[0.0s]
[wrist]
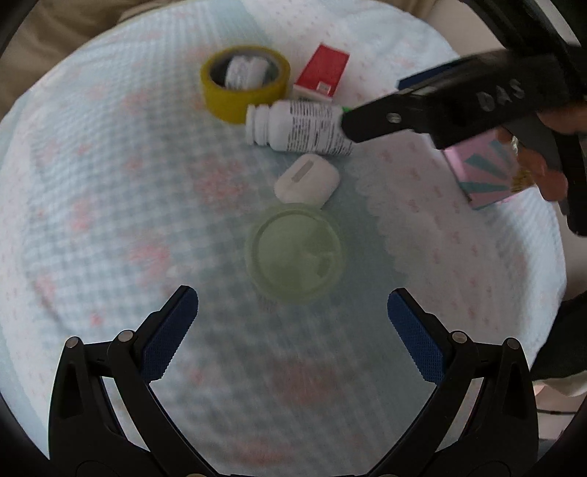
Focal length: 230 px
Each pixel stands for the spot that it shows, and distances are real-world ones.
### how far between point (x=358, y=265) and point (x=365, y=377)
96 mm

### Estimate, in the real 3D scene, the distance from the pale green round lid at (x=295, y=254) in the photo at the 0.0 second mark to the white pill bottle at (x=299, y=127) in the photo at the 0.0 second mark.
104 mm

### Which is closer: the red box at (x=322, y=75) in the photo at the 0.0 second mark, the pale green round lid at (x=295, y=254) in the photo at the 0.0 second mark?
The pale green round lid

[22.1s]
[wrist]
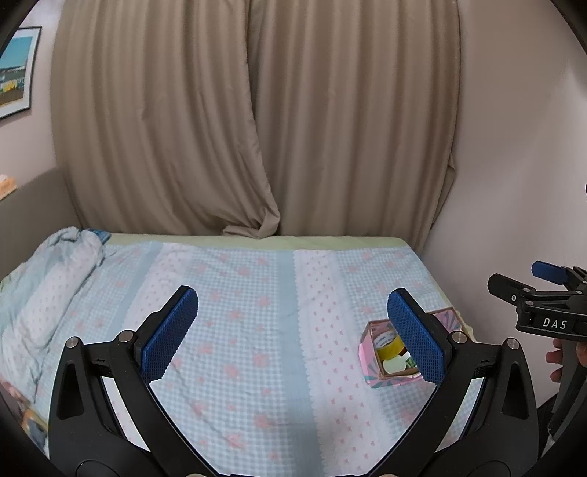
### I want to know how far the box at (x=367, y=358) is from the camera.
507 mm

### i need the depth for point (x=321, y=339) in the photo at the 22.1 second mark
624 mm

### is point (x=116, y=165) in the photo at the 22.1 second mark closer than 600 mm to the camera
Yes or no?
No

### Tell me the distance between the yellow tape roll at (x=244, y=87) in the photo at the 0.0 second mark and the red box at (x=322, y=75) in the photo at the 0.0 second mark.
80 mm

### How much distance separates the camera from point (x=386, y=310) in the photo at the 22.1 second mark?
713 mm

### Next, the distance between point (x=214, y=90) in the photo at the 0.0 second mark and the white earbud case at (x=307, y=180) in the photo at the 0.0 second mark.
119 mm

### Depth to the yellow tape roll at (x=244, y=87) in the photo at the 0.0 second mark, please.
178 mm

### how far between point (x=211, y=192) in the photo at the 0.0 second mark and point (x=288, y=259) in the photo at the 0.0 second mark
83 mm

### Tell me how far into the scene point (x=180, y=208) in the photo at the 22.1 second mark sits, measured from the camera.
1035 mm

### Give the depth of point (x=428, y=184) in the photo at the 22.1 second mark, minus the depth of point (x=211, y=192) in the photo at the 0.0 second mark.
812 mm

